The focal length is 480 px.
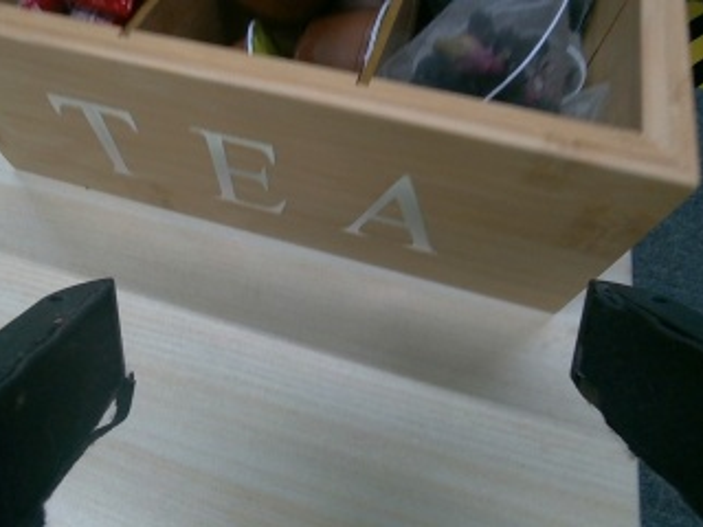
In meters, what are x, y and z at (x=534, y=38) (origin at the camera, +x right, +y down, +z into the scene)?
(0.052, -0.064, 0.141)

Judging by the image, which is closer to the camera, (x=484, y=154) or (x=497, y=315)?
(x=484, y=154)

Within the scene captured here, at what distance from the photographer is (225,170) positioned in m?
0.155

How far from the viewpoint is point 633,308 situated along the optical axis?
0.260ft

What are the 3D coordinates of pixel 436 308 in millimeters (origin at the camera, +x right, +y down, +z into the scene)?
(30, 16, 175)

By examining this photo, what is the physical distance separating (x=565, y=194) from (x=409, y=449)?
87 mm

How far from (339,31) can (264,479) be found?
0.491 feet

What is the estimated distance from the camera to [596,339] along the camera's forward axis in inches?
3.43

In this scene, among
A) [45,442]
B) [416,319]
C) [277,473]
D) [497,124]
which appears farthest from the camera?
[416,319]

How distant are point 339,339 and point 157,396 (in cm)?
6.4

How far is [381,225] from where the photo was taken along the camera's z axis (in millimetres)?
158

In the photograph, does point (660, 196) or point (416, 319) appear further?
point (416, 319)

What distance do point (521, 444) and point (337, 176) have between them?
0.101 metres

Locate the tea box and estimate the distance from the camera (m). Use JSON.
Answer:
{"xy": [299, 165], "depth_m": 0.143}

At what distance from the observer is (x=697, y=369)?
2.73 inches

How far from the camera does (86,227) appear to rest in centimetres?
18.2

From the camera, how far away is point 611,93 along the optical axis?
146mm

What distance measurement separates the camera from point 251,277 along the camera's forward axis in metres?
0.176
